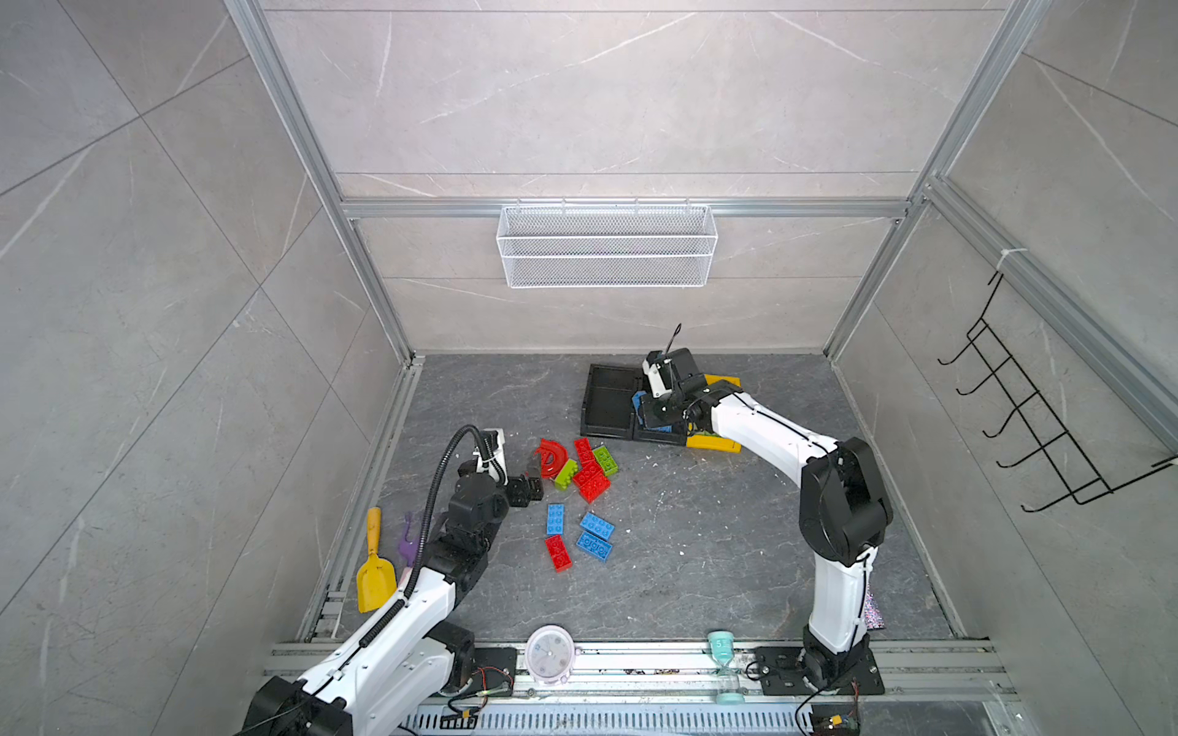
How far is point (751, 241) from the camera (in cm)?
101.4
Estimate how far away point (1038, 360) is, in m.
0.698
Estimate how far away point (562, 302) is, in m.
1.150
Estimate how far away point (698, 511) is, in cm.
94.2
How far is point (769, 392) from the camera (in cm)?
115.2
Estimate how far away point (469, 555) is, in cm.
62.5
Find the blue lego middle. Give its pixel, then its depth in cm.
(590, 522), 90.5 cm
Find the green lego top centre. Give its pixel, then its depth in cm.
(609, 466), 99.1 cm
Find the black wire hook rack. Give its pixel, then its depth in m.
(1034, 411), 0.707 m
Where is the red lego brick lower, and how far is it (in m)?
(559, 553), 0.865 m
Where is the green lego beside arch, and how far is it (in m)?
(569, 470), 0.969 m
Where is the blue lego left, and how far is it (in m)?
(556, 513), 0.918 m
